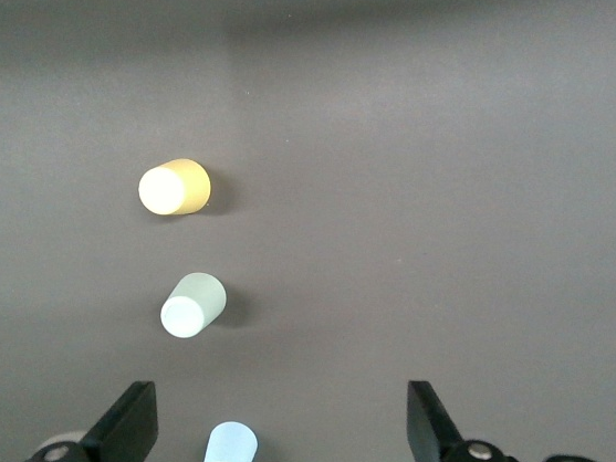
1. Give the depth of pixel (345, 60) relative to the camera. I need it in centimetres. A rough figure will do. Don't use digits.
fifty-six centimetres
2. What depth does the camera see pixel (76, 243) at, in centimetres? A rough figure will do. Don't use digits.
sixty-one centimetres
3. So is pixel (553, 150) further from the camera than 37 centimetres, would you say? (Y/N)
Y
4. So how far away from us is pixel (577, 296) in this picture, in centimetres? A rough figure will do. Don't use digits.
sixty-one centimetres
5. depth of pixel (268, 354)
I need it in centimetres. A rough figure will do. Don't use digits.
sixty-four centimetres
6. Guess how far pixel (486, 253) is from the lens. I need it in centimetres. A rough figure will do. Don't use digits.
sixty centimetres
